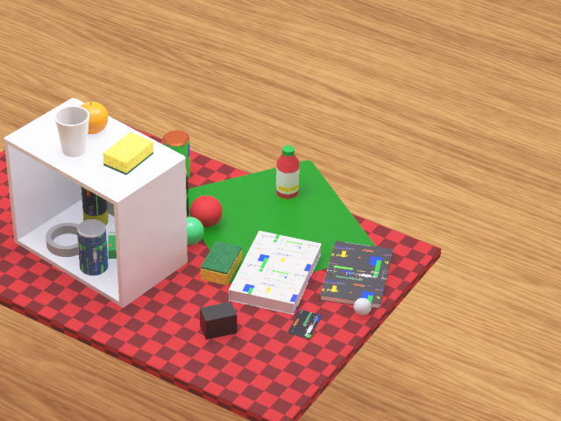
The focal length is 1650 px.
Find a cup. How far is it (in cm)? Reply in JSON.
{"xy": [73, 130], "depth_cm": 364.6}
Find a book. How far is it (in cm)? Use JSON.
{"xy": [275, 273], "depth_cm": 381.8}
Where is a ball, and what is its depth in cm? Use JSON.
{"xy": [362, 306], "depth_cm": 373.3}
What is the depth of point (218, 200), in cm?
408.6
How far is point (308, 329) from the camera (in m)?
3.718
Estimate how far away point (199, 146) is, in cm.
545.2
